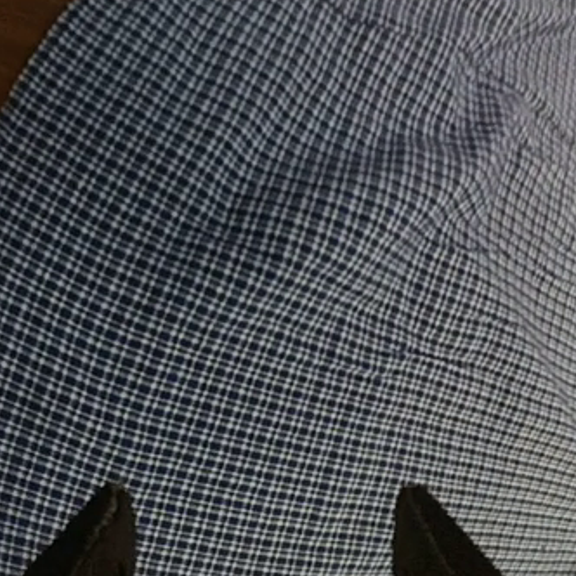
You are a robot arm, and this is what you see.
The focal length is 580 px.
How far ahead of the fingertips, along the gripper's axis, is the check cloth at pixel x=349, y=212? 6.5 inches
left shift needed to align gripper with the check cloth at pixel x=349, y=212? (Y/N) N
